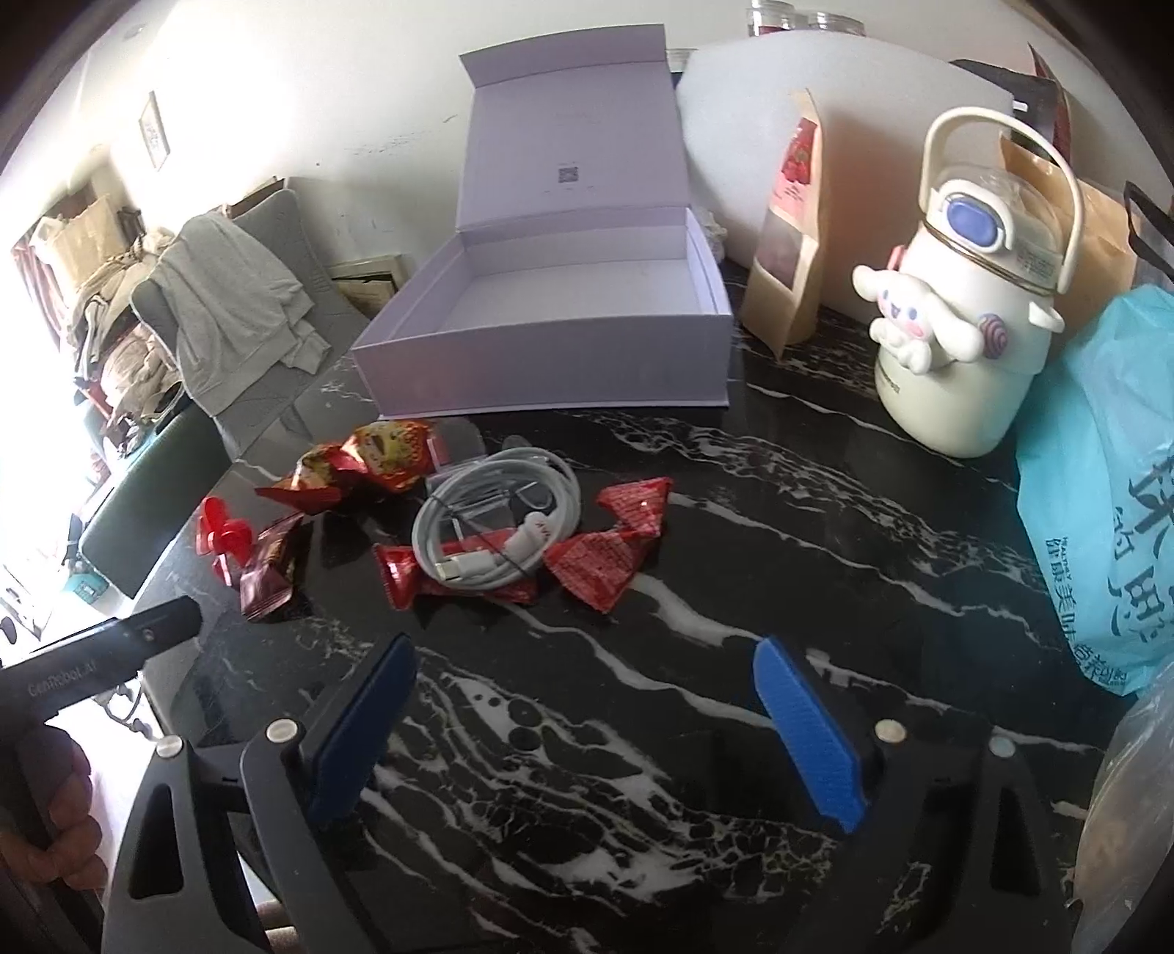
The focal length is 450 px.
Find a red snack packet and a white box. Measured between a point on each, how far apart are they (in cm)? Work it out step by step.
Red snack packet: pixel (637, 505), depth ≈ 19.1 cm
White box: pixel (577, 286), depth ≈ 35.8 cm
Difference across the image ≈ 19.2 cm
Depth difference = 35.8 - 19.1 = 16.7 cm
Distance = sqrt(difference across the image^2 + depth difference^2) = sqrt(19.2^2 + 16.7^2) = 25.4 cm
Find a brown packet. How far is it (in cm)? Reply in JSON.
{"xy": [780, 303], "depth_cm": 24.4}
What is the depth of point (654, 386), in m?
0.243
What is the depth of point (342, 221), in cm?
79.9
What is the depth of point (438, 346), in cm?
23.2
